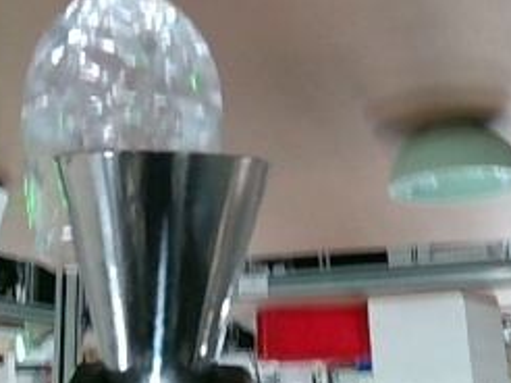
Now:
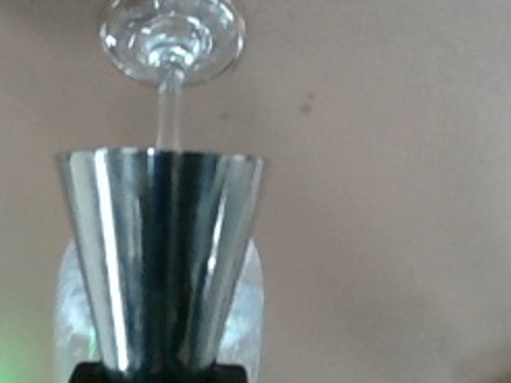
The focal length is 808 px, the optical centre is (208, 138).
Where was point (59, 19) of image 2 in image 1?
out of view
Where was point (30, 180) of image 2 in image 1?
out of view
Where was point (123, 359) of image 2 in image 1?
moved
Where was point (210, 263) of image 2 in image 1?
moved
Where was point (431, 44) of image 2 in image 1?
out of view
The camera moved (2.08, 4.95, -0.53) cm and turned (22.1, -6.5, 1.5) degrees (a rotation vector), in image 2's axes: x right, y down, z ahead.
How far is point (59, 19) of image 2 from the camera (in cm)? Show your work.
Same point in image 1: out of view, so can't triangulate
Depth by eye ≈ 38.4 cm
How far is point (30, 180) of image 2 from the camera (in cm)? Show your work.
Same point in image 1: out of view, so can't triangulate
Depth by eye ≈ 48.2 cm
